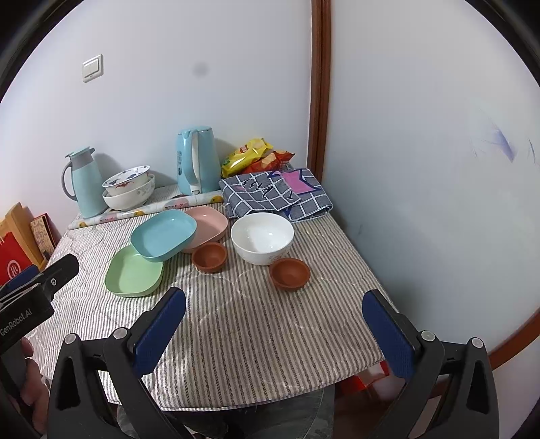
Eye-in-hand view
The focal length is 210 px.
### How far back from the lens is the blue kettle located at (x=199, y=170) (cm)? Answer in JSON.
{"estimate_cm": 54.9}

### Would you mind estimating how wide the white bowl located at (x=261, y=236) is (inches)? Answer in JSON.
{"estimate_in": 4.6}

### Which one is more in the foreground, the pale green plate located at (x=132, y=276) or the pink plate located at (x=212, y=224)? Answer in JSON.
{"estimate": "pale green plate"}

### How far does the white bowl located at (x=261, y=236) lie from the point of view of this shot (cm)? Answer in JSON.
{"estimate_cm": 44.0}

